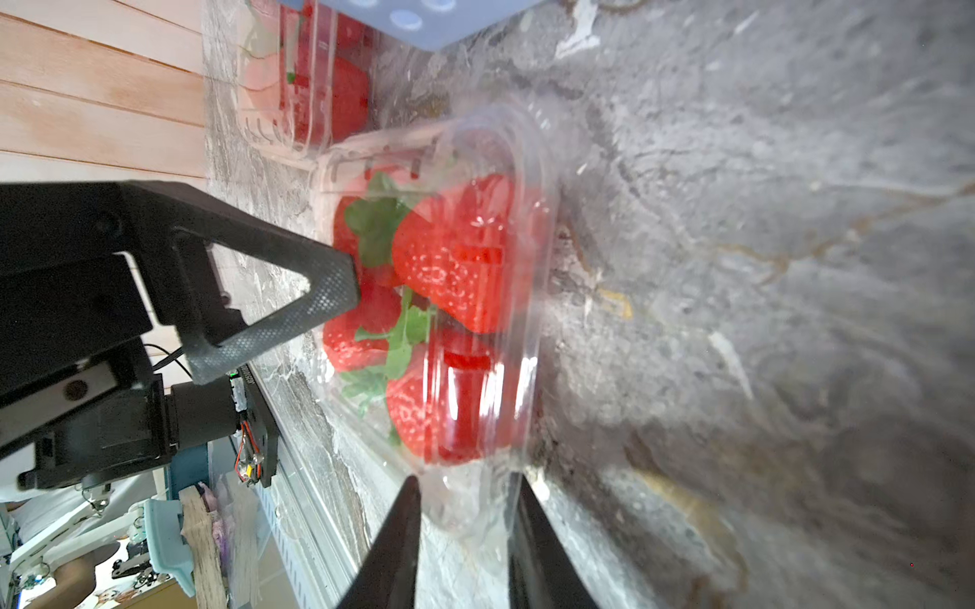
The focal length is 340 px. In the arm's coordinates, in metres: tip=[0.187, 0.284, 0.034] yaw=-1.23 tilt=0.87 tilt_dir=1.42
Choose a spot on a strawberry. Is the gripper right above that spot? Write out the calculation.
Strawberry: pixel (377, 297)
Where the gripper would land: (518, 464)
Error right in the image ≈ -0.028 m
Error up in the image ≈ 0.050 m
Image right, in the arm's axes = (cos(yaw), sin(yaw)) = (cos(-1.23), sin(-1.23)) = (0.334, -0.942)
Image up, in the arm's axes = (-sin(yaw), cos(yaw)) = (0.942, 0.334)
Move = error right · image right + error up · image up = -0.028 · (0.334, -0.942) + 0.050 · (0.942, 0.334) = (0.038, 0.043) m
Goal = tip + move = (0.187, 0.284) + (0.038, 0.043) = (0.225, 0.327) m
Distance to move = √(0.038² + 0.043²) = 0.057 m
Lined up (within 0.02 m)? 0.057 ≥ 0.02, so no
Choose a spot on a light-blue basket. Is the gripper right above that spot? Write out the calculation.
Light-blue basket: pixel (428, 24)
Where the gripper would land: (518, 464)
Error right in the image ≈ -0.029 m
Error up in the image ≈ 0.130 m
Image right, in the arm's axes = (cos(yaw), sin(yaw)) = (cos(-1.23), sin(-1.23)) = (0.334, -0.942)
Image up, in the arm's axes = (-sin(yaw), cos(yaw)) = (0.942, 0.334)
Move = error right · image right + error up · image up = -0.029 · (0.334, -0.942) + 0.130 · (0.942, 0.334) = (0.113, 0.071) m
Goal = tip + move = (0.187, 0.284) + (0.113, 0.071) = (0.300, 0.355) m
Distance to move = √(0.113² + 0.071²) = 0.133 m
Lined up (within 0.02 m)? 0.133 ≥ 0.02, so no
